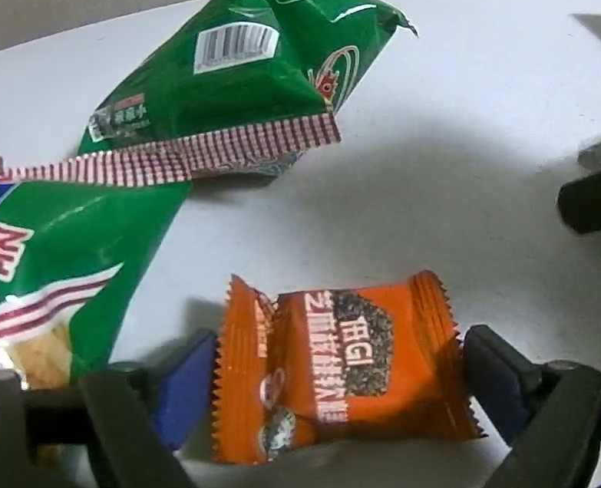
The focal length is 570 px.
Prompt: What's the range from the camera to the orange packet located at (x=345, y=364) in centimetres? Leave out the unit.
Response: 13.8

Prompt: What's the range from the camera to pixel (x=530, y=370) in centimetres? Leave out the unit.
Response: 10.5

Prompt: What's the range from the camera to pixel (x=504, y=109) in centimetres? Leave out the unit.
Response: 26.0

